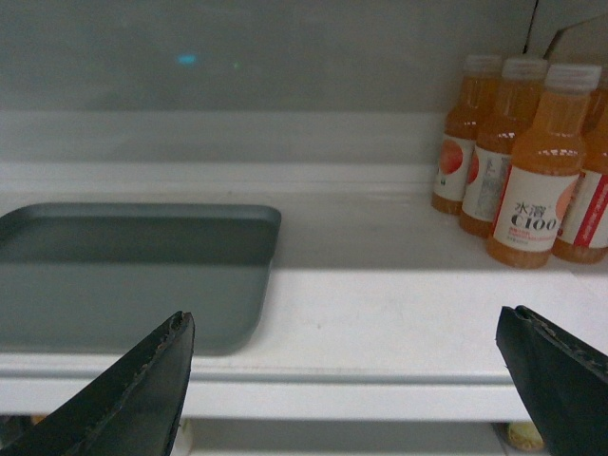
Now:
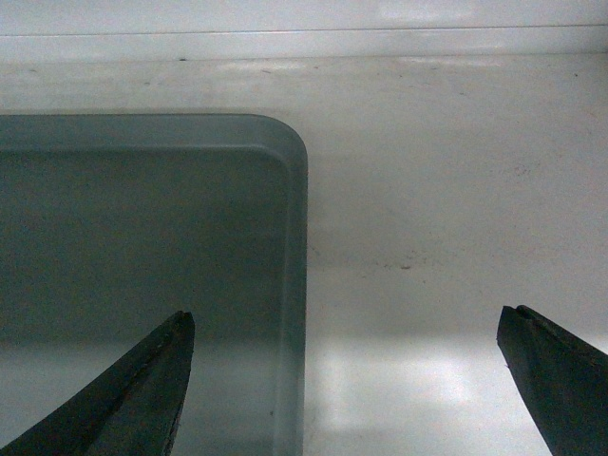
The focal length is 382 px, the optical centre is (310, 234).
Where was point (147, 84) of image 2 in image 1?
[212, 200]
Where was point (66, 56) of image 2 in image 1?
[175, 189]
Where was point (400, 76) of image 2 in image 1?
[327, 199]
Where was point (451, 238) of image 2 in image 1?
[336, 247]
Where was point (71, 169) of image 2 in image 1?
[180, 225]
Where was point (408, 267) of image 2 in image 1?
[317, 254]
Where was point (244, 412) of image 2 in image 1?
[250, 283]
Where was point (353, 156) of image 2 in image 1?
[301, 224]
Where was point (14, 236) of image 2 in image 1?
[159, 243]
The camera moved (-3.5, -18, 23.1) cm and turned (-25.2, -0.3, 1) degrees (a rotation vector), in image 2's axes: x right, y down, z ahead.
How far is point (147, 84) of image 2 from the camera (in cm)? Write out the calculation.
Match in image 1: (212, 200)
Lens distortion: small
With the camera's turn undone = (212, 200) rotated by (25.2, 0.3, -1) degrees = (197, 13)
Parallax in y = 13 − 84 = -71 px
Pixels from centre = 13 − 234 = -221 px
Depth = (focal length × move down − pixels from centre × move ahead) / parallax = (382 × (-18) − (-221) × 23.1) / (-71) = (-6876 − (-5105.1)) / (-71) = -1770.9 / (-71) = 24.9 cm
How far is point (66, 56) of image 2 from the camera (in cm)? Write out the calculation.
Match in image 1: (175, 189)
Lens distortion: small
With the camera's turn undone = (175, 189) rotated by (25.2, 0.3, -1) degrees = (152, -1)
Parallax in x = 152 − 66 = 86 px
Pixels from centre = 152 − 310 = -158 px
Depth = (focal length × move right − pixels from centre × move ahead) / parallax = (382 × (-3.5) − (-158) × 23.1) / 86 = (-1337 − (-3649.8)) / 86 = 2312.8 / 86 = 26.9 cm
